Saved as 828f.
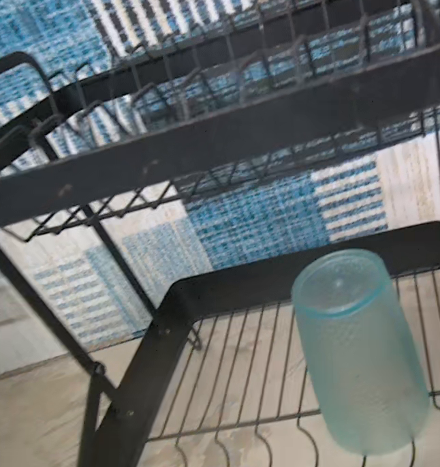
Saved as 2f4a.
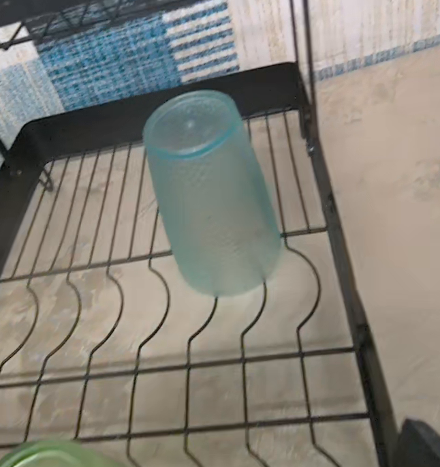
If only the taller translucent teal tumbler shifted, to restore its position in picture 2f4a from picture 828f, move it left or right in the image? Left
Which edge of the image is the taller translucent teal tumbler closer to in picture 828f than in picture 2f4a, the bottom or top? Bottom
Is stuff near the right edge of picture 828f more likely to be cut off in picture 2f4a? No
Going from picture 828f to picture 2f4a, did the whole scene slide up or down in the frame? Up
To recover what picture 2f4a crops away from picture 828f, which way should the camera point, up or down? Up
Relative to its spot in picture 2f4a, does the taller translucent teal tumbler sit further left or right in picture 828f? Right
